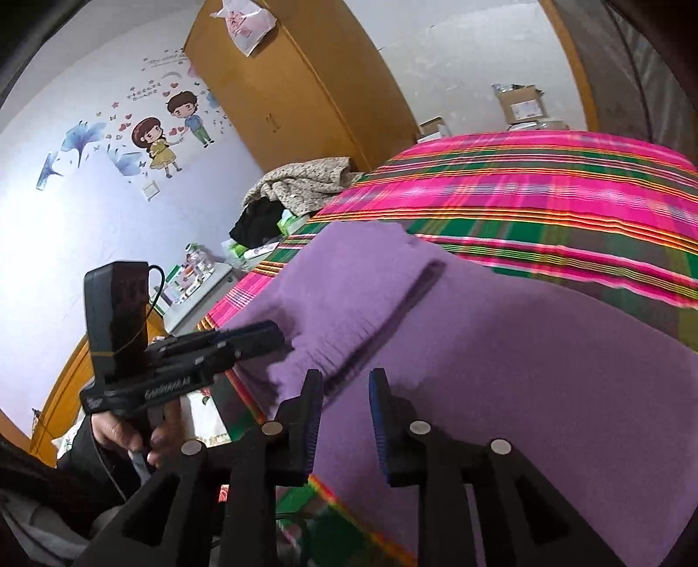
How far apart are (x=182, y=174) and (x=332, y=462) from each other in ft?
5.499

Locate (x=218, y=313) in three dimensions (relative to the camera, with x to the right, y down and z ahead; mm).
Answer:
(-213, 12, 414)

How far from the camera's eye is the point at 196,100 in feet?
3.626

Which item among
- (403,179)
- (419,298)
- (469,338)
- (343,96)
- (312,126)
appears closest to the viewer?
(469,338)

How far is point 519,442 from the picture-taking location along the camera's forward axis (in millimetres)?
96

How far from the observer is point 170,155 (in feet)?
3.716

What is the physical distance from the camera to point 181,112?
3.534 feet

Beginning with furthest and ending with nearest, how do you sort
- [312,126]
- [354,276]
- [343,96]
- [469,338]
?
[312,126]
[343,96]
[354,276]
[469,338]

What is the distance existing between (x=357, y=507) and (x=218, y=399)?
19.7cm

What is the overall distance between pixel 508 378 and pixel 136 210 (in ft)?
5.515

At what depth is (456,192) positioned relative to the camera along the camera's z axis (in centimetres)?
32.3

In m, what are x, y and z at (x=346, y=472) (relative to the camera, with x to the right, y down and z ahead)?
(0.000, 0.096, 0.134)

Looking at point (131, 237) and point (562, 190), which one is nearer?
point (562, 190)

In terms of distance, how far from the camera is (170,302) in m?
1.175

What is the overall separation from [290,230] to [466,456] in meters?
0.905

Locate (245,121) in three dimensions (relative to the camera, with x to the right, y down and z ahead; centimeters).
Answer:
(-59.2, -108.9, 121.9)

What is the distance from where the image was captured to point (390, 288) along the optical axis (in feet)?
0.647

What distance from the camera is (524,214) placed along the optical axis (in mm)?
222

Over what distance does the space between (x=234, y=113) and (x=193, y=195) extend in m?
0.568

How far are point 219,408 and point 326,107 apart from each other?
1138mm

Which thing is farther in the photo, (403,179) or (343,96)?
(343,96)

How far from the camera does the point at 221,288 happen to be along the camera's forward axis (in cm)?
106.8

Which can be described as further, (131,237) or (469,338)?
(131,237)
